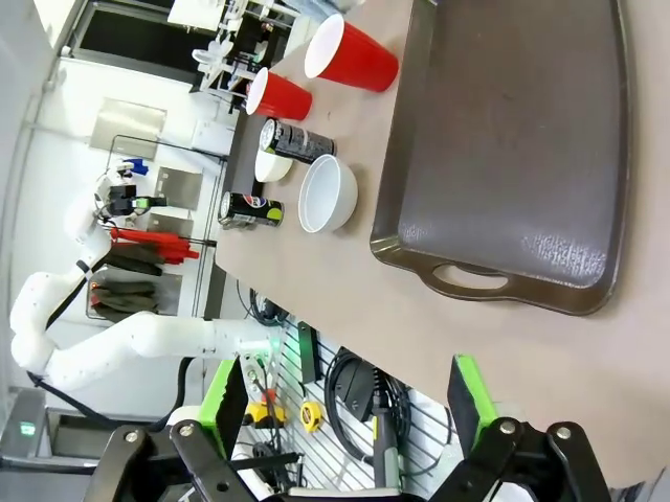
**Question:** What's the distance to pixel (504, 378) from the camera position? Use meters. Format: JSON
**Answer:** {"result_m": 0.302}

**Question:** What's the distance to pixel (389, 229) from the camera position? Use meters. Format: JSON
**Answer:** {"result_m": 0.445}

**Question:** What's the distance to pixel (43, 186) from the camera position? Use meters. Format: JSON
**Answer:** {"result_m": 3.016}

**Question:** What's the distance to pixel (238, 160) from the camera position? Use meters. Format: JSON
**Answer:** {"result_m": 1.060}

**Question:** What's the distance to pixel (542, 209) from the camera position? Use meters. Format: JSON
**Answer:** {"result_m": 0.288}

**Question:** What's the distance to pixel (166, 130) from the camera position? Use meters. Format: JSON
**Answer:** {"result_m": 3.606}

